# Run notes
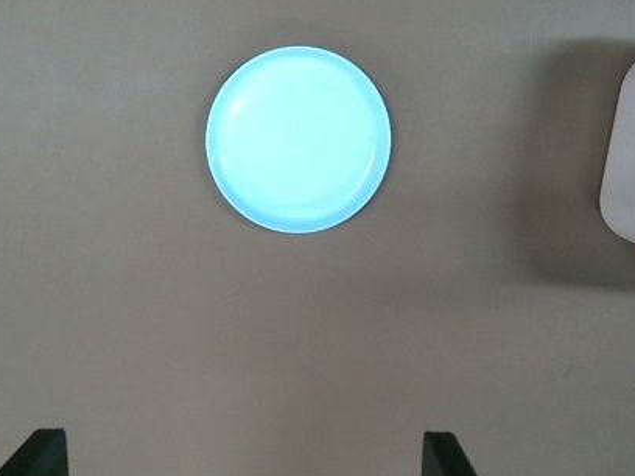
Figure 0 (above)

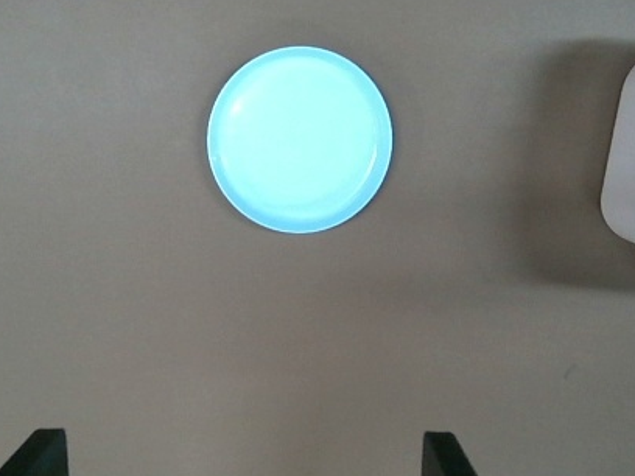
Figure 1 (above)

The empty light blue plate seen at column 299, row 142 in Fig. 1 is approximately 18.5cm in width.
